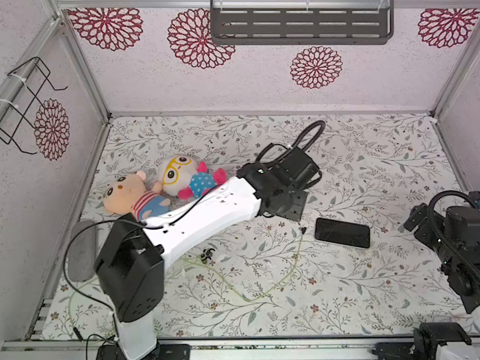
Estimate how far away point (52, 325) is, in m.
0.807
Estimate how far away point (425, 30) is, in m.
1.043
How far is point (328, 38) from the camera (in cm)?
95.0
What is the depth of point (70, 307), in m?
0.833
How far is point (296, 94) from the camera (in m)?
1.230
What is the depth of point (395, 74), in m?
1.166
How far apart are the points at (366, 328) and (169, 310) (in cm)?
45.9
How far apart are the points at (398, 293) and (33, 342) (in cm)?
87.1
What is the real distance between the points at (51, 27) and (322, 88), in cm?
82.4
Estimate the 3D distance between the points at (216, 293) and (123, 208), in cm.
33.0
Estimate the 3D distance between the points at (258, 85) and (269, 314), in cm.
71.1
